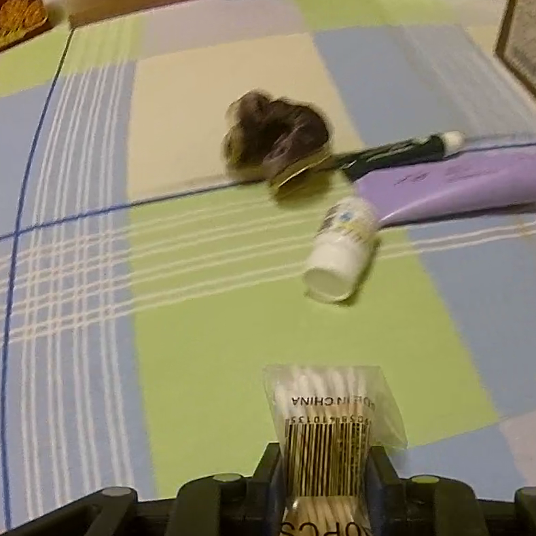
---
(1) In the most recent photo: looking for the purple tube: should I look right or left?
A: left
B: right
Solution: B: right
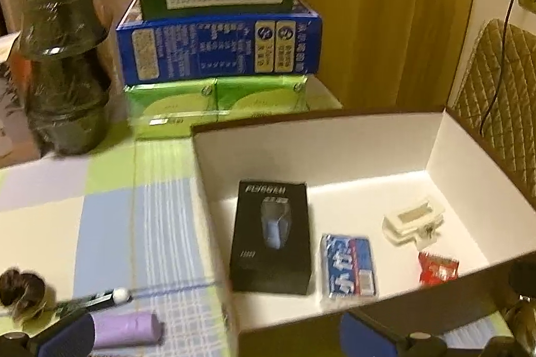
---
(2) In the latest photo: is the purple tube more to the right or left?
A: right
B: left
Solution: B: left
